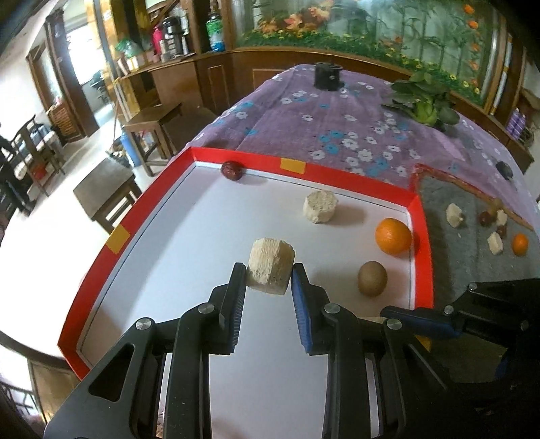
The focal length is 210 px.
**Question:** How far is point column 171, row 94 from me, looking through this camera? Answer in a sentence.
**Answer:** Point column 171, row 94 appears at a camera distance of 120.1 centimeters.

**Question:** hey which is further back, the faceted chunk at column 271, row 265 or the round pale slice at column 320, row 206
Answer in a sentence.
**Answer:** Measured from the camera, the farther of the faceted chunk at column 271, row 265 and the round pale slice at column 320, row 206 is the round pale slice.

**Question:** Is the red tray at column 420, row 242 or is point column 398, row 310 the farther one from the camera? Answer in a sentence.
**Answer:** For the red tray at column 420, row 242 versus point column 398, row 310, the deeper object is the red tray at column 420, row 242.

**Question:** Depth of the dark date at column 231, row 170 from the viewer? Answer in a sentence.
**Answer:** The dark date at column 231, row 170 lies at roughly 21.1 centimeters from the camera.

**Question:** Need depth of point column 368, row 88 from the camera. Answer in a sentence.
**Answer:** Point column 368, row 88 has a depth from the camera of 41.9 centimeters.

